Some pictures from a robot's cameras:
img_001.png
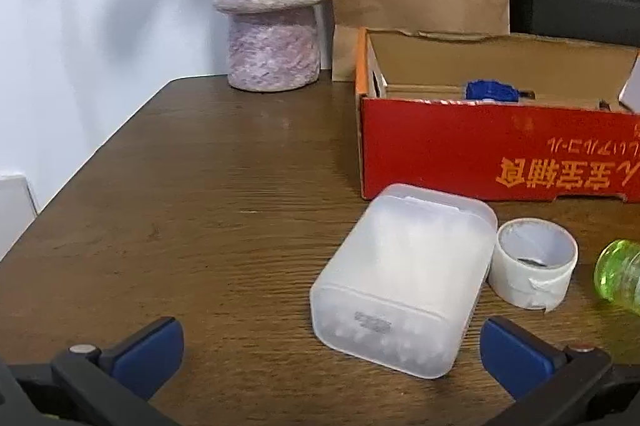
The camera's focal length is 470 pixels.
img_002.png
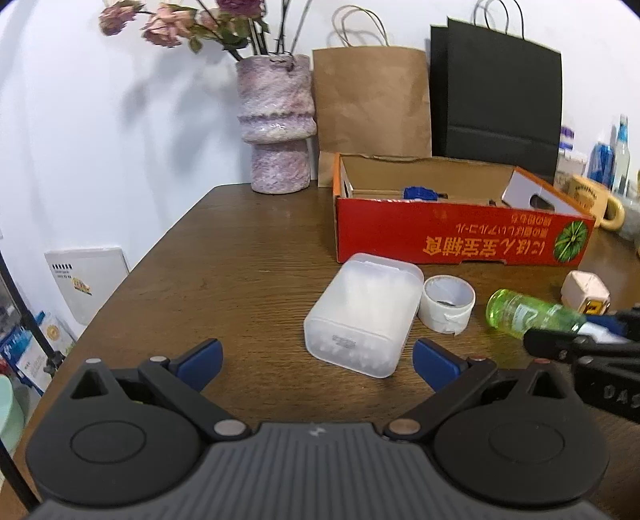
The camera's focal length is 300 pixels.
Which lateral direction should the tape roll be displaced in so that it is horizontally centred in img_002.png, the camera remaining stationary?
left
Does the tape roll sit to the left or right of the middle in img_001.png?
right
